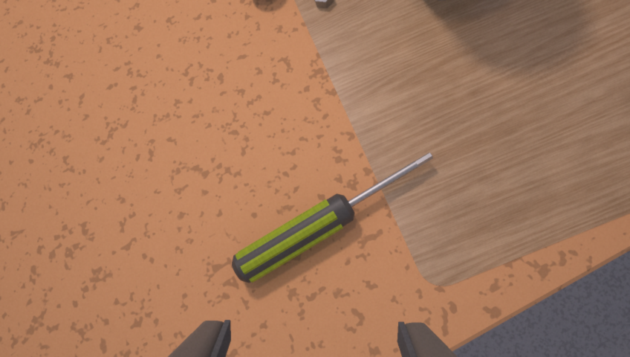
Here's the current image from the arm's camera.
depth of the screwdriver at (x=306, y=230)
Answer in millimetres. 231 millimetres
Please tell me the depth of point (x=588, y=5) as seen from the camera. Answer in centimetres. 26.7 centimetres
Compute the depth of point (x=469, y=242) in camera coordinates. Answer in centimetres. 23.3 centimetres
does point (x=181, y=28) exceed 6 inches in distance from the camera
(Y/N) Y
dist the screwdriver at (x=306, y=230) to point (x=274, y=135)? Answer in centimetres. 7.5 centimetres
